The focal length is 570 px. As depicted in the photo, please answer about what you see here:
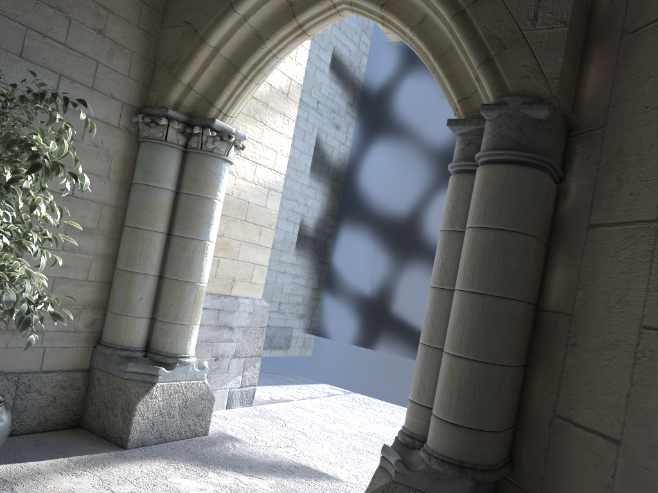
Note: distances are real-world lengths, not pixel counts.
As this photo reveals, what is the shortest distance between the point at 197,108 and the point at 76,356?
57.5 inches

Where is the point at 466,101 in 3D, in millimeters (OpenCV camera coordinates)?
(554, -692, 2298)

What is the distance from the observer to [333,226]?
15.1 ft

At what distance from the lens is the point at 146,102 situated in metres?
3.08

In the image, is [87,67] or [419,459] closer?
[419,459]

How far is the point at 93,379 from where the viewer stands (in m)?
3.00

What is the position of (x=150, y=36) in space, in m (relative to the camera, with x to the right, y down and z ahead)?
(-0.95, -1.26, 3.05)

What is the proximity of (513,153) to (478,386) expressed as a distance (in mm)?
817

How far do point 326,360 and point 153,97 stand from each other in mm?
6841

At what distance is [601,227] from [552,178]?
305 millimetres

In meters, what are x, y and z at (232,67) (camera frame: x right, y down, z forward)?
(-0.51, -1.08, 3.00)

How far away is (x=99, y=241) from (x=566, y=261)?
7.39 ft

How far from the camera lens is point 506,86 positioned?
2067mm

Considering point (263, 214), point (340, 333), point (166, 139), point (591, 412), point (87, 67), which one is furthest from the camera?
point (340, 333)

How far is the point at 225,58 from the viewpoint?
299 cm

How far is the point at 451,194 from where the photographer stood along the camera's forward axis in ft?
7.49

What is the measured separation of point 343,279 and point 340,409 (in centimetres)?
109

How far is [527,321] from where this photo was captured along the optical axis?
2075mm

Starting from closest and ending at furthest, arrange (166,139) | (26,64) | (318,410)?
(26,64) → (166,139) → (318,410)

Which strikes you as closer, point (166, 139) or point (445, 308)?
point (445, 308)

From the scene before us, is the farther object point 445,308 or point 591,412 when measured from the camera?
point 445,308

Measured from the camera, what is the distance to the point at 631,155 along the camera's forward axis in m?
1.85

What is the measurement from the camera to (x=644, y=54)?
1883 mm
